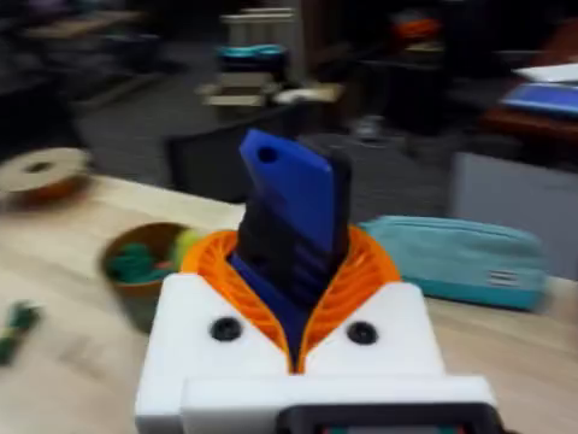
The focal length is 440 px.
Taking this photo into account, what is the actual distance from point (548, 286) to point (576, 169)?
89.3cm

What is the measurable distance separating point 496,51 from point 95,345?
2.86 m

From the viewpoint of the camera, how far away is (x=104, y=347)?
1.912 ft

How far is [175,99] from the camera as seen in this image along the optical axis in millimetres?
4073

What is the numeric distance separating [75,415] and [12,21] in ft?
12.92

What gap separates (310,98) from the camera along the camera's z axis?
3.16 m

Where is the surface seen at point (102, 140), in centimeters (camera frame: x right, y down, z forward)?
(-144.1, -59.4, 338.4)

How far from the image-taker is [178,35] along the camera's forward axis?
5.65 metres

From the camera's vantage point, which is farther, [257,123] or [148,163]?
[148,163]

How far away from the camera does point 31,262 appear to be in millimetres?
753

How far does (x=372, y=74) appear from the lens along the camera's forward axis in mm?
3298

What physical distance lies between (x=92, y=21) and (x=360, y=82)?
251.9 centimetres

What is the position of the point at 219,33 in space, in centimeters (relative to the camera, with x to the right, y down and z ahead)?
(-87.5, -232.0, 550.8)

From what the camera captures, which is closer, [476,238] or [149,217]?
[476,238]

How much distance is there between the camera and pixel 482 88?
8.551 ft

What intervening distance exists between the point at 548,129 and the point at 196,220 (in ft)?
3.45

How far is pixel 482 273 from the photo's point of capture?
57.2 centimetres

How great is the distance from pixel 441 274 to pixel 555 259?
0.99 metres

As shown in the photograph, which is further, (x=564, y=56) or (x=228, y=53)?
(x=228, y=53)

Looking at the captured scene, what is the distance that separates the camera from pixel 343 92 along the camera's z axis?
3195 mm

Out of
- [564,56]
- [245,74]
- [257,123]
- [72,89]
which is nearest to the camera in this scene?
[257,123]

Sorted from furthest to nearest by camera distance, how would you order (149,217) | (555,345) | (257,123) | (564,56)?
(564,56)
(257,123)
(149,217)
(555,345)

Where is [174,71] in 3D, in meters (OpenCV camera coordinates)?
(-1.288, -1.627, 4.888)
